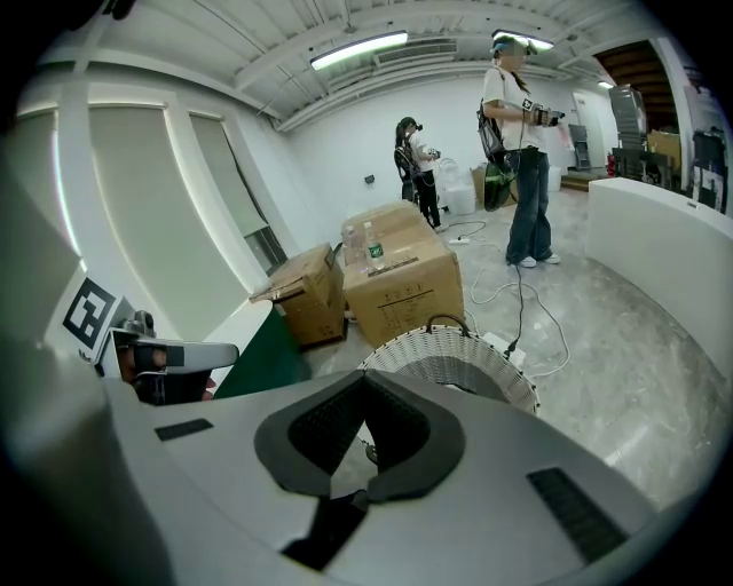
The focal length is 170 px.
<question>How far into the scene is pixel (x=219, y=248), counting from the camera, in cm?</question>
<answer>118.2</answer>
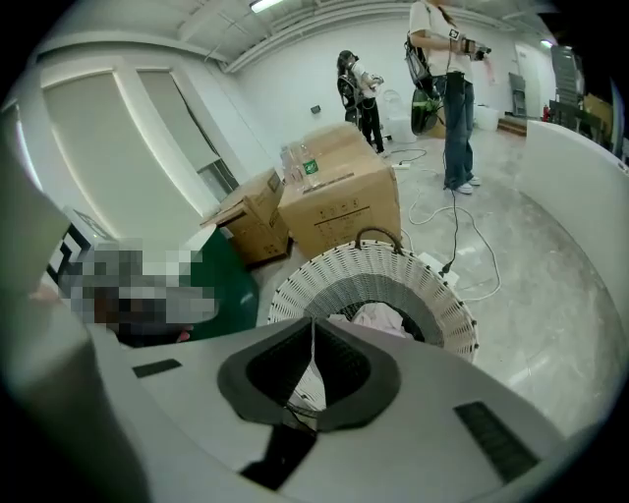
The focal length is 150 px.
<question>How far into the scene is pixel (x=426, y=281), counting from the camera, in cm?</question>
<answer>27.5</answer>
